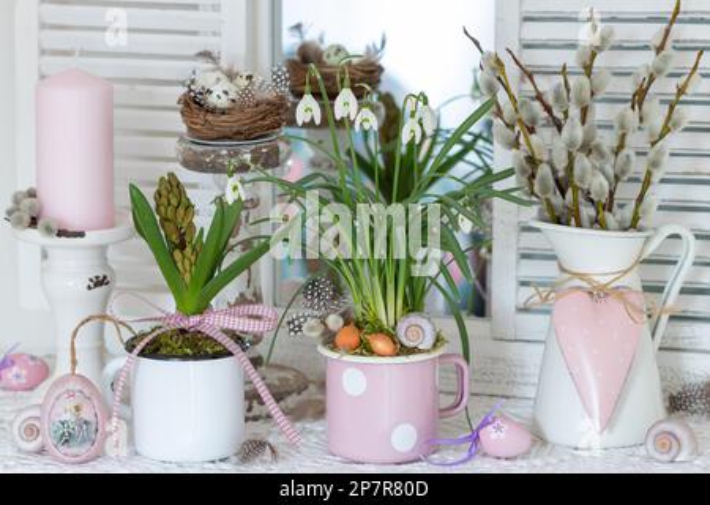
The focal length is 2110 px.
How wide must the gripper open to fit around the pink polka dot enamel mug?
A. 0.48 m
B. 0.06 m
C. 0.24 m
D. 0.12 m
D
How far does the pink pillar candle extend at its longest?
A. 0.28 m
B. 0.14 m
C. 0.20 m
B
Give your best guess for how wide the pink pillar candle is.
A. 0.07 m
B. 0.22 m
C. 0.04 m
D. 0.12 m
A
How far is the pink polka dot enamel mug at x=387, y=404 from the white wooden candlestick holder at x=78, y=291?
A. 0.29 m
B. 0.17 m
A
